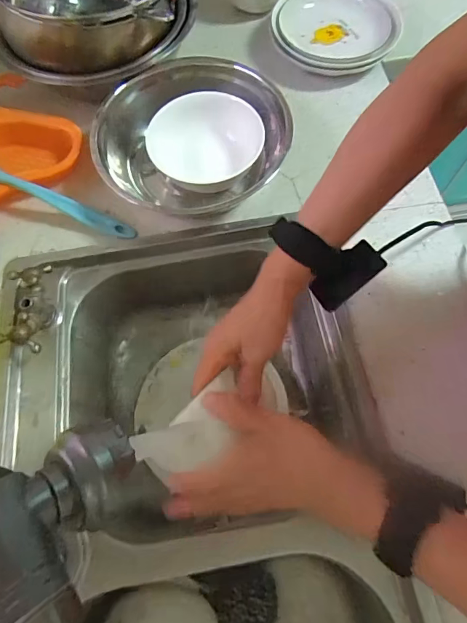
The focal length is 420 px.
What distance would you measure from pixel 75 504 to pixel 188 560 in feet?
0.869

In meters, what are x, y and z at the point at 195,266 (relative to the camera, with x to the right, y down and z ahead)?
(-0.051, -0.066, 0.552)

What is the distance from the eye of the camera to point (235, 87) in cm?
52.8

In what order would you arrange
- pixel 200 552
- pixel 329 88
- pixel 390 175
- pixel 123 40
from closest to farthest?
pixel 390 175, pixel 200 552, pixel 123 40, pixel 329 88

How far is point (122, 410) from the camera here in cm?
62.3

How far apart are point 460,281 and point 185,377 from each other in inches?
14.65

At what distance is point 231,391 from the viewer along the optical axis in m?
0.367

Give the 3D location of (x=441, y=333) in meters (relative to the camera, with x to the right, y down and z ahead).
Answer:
(0.236, 0.019, 0.484)

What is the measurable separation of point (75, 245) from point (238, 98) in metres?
0.287

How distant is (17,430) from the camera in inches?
18.08

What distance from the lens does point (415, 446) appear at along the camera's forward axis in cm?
44.2

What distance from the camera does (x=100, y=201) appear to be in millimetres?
563

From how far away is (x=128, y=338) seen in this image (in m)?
0.635

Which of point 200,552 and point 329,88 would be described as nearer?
point 200,552

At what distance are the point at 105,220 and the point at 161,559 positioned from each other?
14.72 inches

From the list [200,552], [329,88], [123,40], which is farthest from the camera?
[329,88]

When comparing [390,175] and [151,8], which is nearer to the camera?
[390,175]

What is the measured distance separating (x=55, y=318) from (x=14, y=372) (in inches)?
2.97

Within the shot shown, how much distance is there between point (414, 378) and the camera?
0.470 metres

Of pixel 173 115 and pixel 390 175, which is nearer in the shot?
pixel 390 175

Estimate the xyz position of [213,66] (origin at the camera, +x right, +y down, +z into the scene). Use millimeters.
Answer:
(-29, -348, 540)

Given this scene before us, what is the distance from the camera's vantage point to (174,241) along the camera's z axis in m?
0.525
